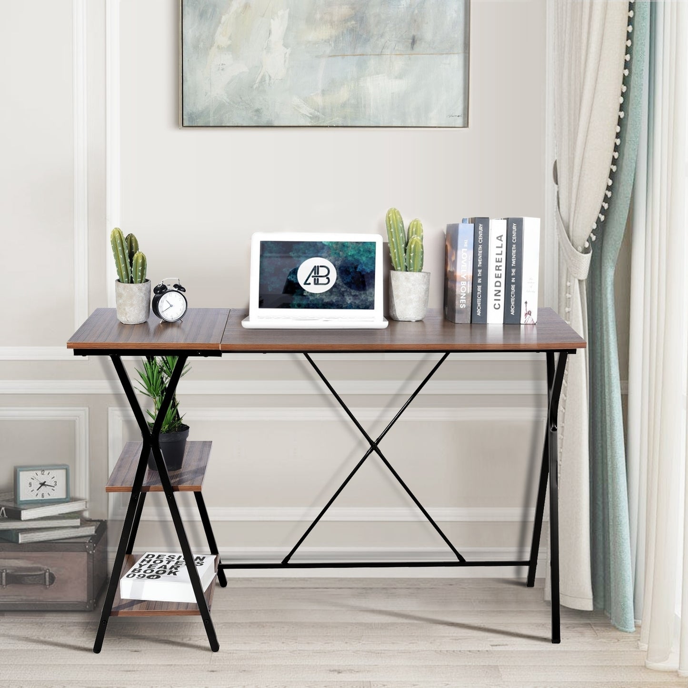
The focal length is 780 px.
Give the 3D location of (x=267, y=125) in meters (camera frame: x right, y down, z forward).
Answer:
(-0.24, -0.67, 2.40)

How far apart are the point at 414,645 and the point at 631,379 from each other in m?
0.99

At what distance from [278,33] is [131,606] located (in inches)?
67.6

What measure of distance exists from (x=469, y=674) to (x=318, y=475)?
0.79m

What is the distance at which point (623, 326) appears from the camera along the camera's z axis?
2.36 meters

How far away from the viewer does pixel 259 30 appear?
7.75 ft

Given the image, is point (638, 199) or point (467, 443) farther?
point (467, 443)

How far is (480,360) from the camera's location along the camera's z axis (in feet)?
8.32

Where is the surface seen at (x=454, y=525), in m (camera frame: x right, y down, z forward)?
(0.37, 0.61, 2.61)

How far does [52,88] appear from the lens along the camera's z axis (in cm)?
238

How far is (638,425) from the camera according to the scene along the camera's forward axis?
2.26 meters

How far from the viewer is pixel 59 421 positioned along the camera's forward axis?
2.53m

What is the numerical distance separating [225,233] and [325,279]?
55 cm

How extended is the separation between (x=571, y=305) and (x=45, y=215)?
5.30 ft

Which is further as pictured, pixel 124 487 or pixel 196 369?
pixel 196 369

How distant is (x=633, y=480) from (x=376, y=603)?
34.1 inches

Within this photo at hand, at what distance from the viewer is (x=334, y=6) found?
2.36 metres

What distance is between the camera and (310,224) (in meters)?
2.45

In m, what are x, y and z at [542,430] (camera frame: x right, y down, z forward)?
(0.65, 0.28, 2.57)

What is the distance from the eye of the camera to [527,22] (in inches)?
93.7
